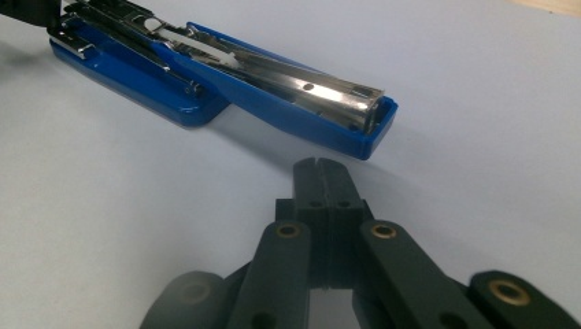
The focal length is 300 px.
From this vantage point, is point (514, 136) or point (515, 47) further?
point (515, 47)

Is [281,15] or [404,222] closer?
[404,222]

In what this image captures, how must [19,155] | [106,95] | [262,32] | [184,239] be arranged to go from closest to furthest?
[184,239] < [19,155] < [106,95] < [262,32]

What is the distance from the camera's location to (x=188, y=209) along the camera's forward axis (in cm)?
12.5

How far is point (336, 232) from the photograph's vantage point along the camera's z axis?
0.246ft

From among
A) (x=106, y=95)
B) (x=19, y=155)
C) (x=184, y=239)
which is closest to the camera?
(x=184, y=239)

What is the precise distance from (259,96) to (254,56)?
0.022 metres

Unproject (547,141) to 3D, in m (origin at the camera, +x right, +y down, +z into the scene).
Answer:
(0.124, -0.011, 0.142)

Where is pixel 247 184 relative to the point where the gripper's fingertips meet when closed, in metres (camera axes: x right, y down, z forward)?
(-0.028, 0.002, 0.019)

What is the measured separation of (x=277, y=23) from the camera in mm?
207

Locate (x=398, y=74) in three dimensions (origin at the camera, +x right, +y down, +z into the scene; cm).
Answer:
(6.3, -5.2, 17.3)

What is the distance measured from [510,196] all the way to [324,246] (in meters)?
0.099

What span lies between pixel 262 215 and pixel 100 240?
0.065m

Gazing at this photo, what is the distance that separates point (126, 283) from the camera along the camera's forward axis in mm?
108

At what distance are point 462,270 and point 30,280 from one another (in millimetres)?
158

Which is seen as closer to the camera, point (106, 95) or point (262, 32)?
point (106, 95)

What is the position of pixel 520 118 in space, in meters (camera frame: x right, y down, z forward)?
(0.117, -0.023, 0.151)

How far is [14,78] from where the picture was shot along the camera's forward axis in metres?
0.178

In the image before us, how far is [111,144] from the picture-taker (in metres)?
0.146

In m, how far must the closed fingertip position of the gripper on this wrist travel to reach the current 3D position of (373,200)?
0.031

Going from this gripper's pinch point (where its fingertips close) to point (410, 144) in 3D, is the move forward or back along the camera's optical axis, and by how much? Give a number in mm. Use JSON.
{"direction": "forward", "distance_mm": 30}

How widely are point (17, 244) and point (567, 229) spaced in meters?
0.217

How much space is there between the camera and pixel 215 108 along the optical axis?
0.152 m

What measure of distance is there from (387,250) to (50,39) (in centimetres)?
23.0

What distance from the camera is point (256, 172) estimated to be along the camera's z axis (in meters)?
0.135

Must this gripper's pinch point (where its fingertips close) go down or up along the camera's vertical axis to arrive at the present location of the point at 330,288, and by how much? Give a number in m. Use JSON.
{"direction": "down", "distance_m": 0.026}

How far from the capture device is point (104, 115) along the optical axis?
6.22 inches
